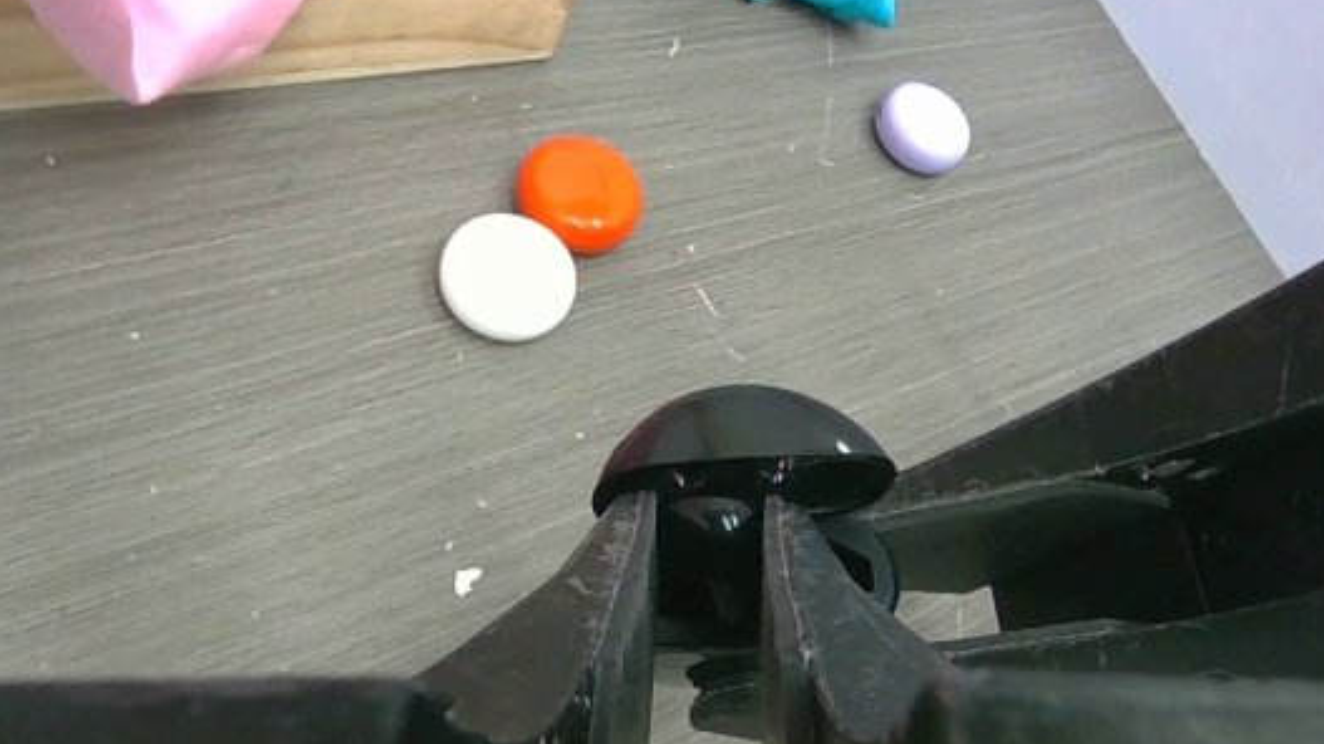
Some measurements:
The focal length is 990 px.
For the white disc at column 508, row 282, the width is 0.05 m.
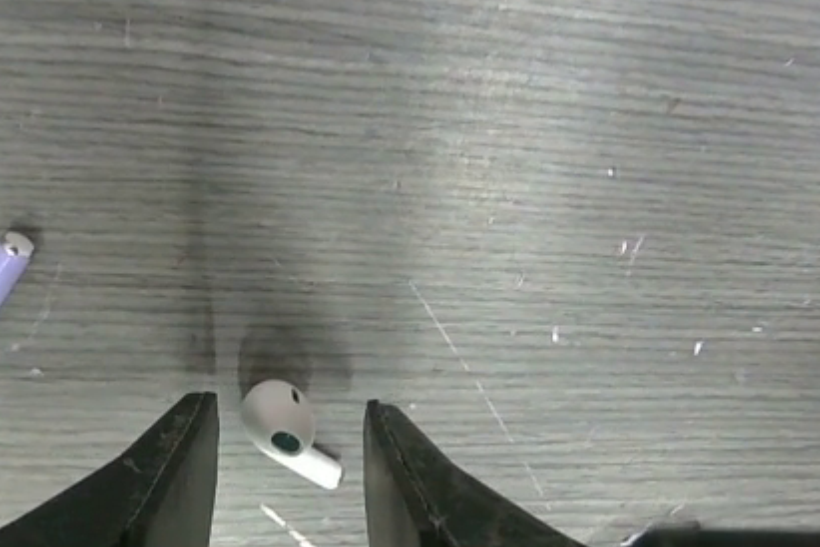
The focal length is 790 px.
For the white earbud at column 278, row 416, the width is 0.01 m.
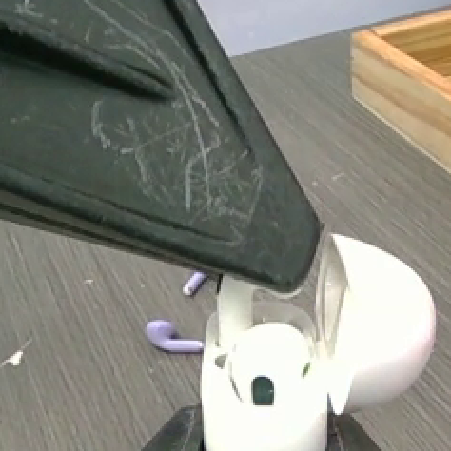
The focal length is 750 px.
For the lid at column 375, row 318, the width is 0.02 m.
